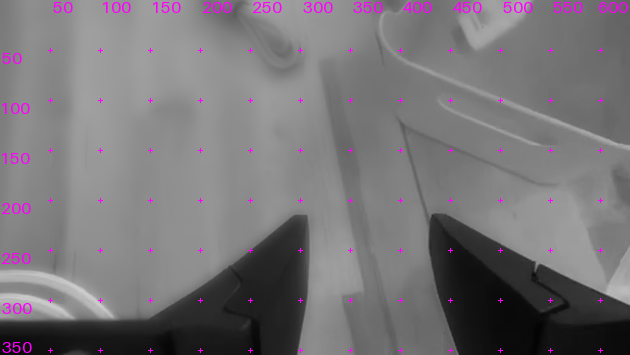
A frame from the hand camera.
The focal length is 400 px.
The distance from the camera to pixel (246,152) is 265 millimetres.
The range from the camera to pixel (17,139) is 292 millimetres.
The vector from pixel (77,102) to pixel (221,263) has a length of 162 millimetres.
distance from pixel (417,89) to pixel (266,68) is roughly 119 millimetres
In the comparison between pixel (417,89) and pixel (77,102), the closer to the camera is pixel (417,89).
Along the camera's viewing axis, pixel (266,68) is 282 millimetres out.
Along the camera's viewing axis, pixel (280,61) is 274 millimetres out.
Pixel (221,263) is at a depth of 245 millimetres.
